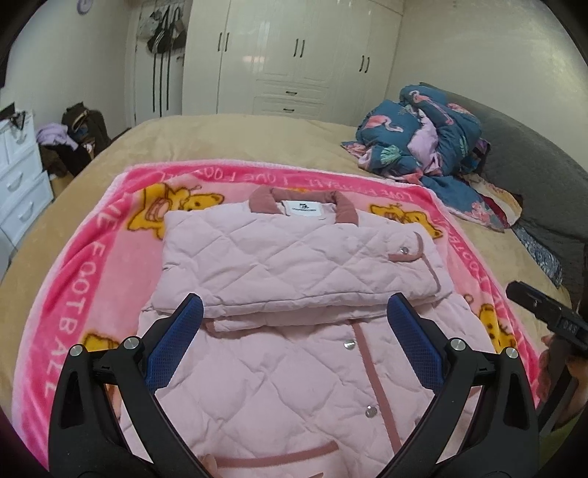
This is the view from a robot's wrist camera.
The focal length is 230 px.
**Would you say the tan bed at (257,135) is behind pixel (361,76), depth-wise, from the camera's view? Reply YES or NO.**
NO

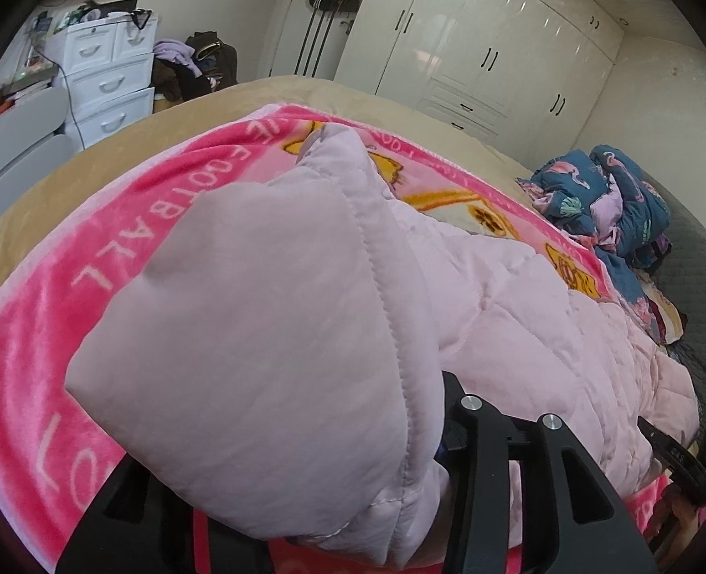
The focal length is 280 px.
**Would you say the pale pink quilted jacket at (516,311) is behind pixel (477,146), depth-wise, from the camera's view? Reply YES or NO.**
NO

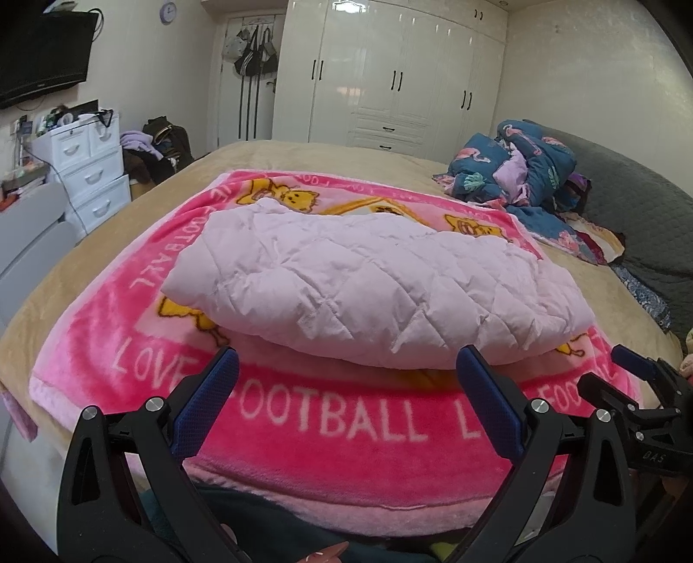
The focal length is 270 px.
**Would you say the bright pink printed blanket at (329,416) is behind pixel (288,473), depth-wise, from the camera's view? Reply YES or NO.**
YES

